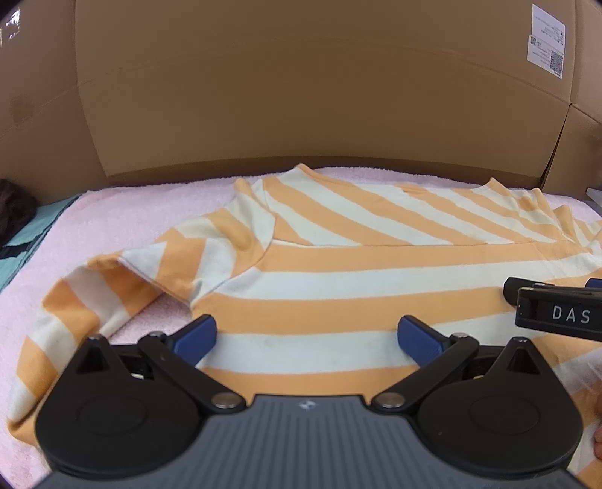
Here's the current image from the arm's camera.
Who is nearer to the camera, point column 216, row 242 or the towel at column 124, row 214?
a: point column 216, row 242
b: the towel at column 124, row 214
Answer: a
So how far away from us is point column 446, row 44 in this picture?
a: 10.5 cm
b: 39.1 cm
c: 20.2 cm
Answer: c
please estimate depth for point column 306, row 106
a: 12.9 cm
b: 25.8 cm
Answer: b
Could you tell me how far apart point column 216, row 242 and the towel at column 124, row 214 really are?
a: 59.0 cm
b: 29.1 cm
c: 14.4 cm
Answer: c
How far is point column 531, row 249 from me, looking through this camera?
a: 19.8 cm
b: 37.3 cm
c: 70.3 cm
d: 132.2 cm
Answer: a
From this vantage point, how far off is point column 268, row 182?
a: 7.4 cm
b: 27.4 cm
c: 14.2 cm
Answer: b
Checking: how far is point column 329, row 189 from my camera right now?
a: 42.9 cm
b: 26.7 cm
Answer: b
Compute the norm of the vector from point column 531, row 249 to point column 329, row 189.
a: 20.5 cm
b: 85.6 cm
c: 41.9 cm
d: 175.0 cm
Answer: a
